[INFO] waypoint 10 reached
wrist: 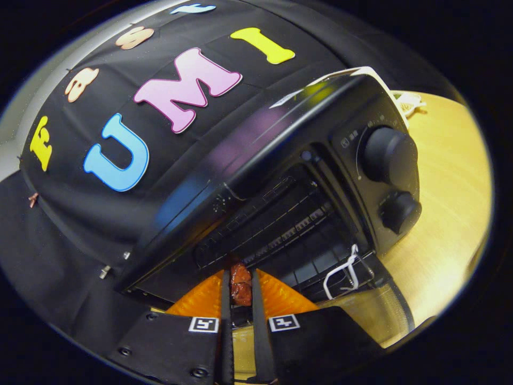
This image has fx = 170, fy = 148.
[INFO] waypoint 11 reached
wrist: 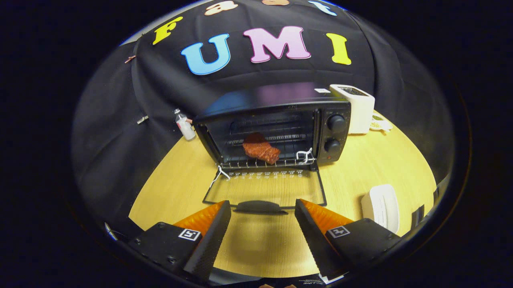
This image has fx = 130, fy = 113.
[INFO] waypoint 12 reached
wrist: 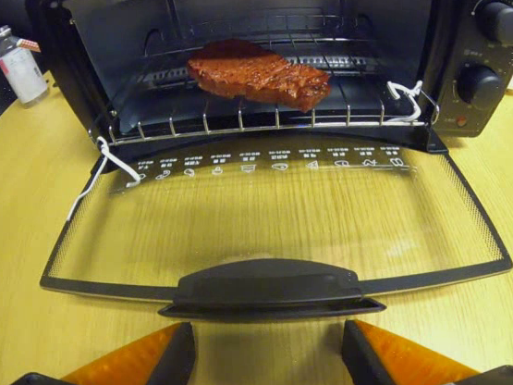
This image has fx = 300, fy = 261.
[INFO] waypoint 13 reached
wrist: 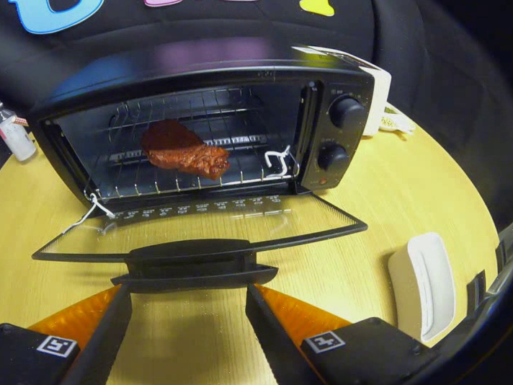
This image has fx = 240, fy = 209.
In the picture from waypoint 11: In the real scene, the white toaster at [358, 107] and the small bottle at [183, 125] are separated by 27.2 in, point to point.
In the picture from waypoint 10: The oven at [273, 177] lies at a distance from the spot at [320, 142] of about 1.1 in.
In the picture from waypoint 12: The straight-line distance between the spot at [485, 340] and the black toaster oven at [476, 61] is 8.2 in.
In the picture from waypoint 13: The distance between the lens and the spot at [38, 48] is 12.7 in.
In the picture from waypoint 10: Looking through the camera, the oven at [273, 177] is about 3.1 in away.
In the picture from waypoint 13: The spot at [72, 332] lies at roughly 2.4 in from the camera.
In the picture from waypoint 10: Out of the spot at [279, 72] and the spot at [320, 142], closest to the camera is the spot at [320, 142].
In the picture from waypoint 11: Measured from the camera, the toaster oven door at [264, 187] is 11.8 in away.
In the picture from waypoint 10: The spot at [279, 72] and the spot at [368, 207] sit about 27.9 in from each other.
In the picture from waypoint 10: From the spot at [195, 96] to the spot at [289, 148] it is 25.2 in.
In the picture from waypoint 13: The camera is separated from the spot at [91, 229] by 10.0 in.
